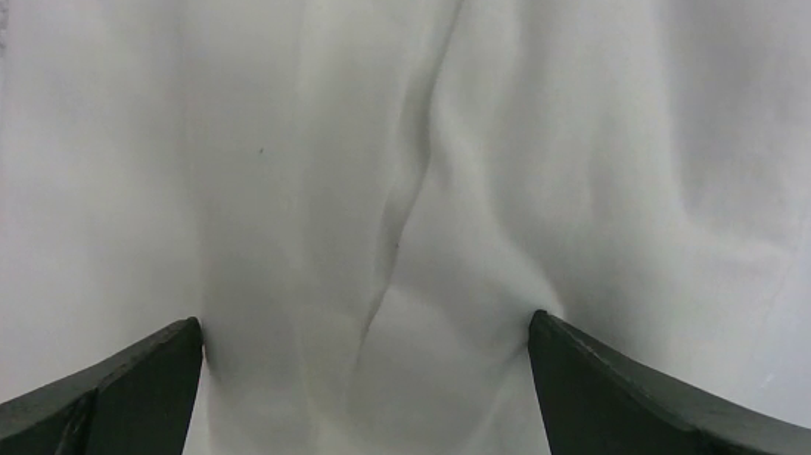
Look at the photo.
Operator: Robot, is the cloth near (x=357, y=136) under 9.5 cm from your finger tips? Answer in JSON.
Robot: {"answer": true}
